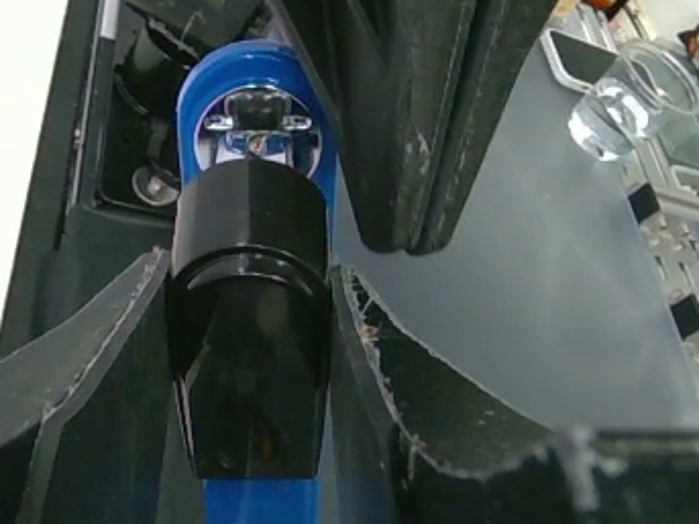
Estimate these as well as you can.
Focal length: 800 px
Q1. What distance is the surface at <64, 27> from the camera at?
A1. Somewhere near 526 mm.

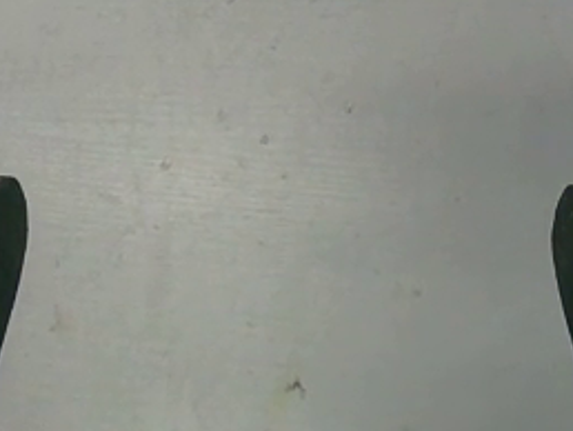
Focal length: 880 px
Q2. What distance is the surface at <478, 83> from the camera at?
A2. Somewhere near 367 mm.

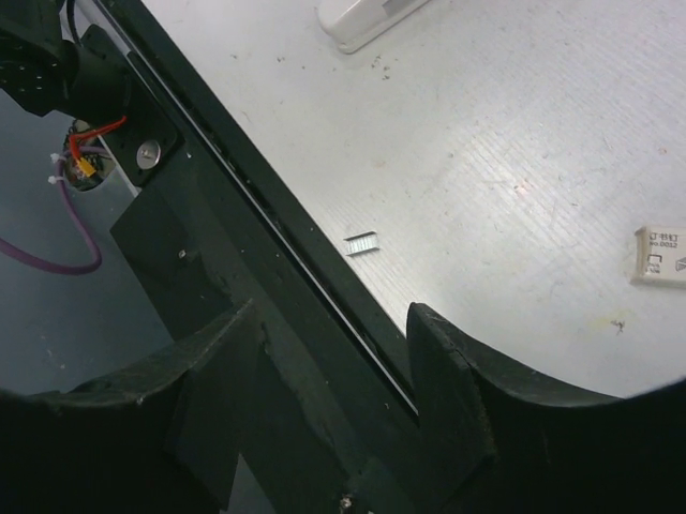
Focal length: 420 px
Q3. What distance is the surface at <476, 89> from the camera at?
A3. Somewhere near 290 mm.

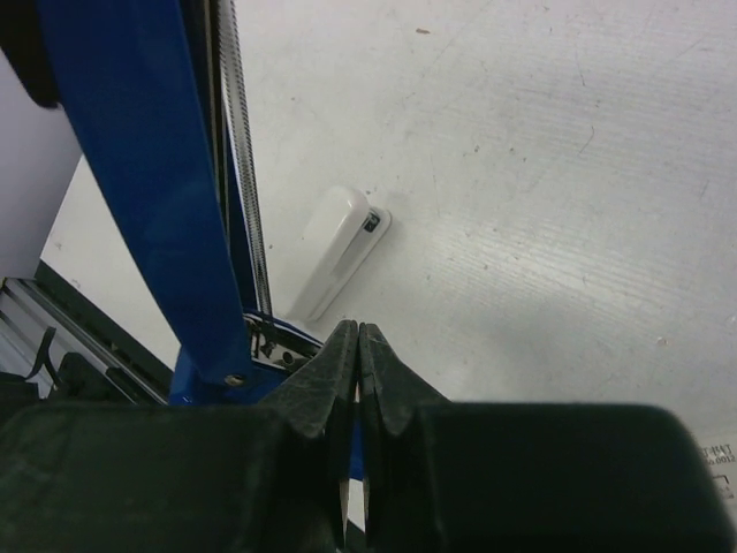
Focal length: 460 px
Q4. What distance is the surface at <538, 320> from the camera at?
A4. Somewhere near 272 mm.

